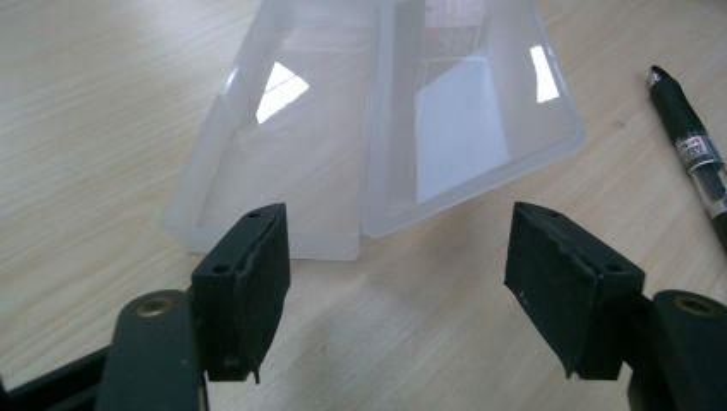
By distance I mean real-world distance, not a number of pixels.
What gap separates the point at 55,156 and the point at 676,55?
34.3 cm

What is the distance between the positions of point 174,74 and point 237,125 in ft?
0.212

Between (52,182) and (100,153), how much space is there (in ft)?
0.077

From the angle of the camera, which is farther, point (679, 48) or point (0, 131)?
point (679, 48)

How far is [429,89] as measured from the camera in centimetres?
20.1

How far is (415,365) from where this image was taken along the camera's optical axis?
12.3 cm

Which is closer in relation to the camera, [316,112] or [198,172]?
[198,172]

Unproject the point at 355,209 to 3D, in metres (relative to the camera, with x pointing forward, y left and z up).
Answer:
(0.158, 0.003, -0.002)

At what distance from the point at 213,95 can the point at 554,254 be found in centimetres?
19.0

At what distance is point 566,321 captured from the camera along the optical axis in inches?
2.97

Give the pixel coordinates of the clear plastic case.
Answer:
[376,127]

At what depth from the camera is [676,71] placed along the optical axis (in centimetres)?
20.9

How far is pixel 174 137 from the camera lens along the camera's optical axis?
18.5 cm

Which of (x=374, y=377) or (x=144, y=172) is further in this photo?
(x=144, y=172)

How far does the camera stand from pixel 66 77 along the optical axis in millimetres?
217

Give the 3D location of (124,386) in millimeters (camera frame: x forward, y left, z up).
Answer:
(50, 32, -24)

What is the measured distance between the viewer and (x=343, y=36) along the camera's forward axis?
0.234m

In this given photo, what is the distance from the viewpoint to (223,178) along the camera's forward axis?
16.9cm
